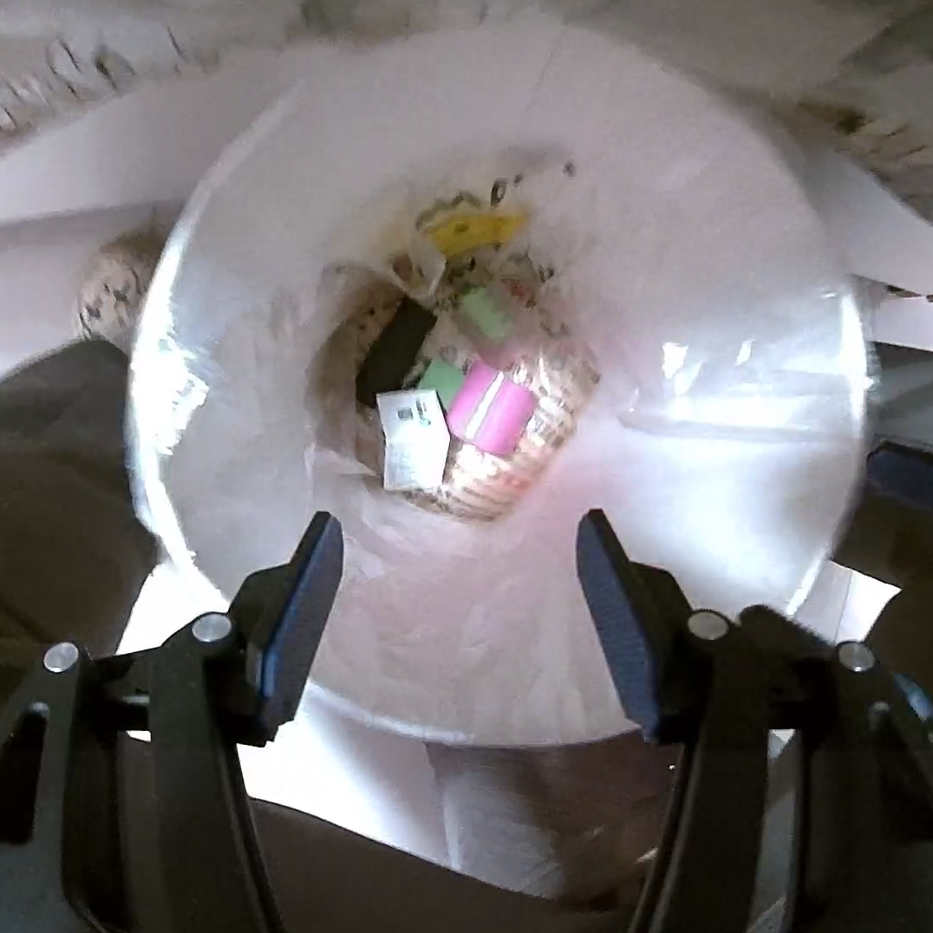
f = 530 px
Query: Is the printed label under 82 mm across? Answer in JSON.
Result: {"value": true}
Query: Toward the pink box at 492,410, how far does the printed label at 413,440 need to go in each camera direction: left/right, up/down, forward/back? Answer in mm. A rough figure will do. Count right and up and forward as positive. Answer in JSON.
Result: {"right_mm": 56, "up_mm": 21, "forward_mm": 11}
